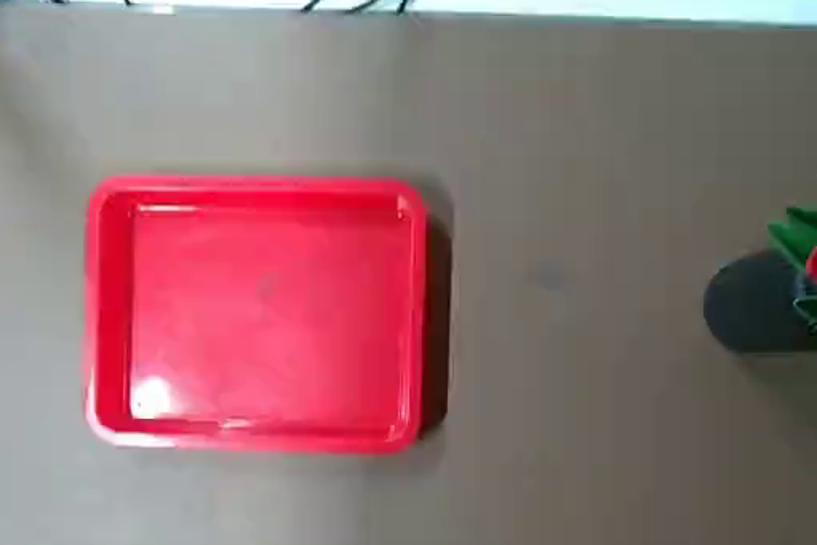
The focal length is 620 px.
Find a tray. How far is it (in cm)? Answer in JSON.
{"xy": [256, 306], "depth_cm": 62.5}
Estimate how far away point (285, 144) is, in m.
0.625
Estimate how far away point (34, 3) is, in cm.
62.8
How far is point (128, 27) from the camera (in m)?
0.627
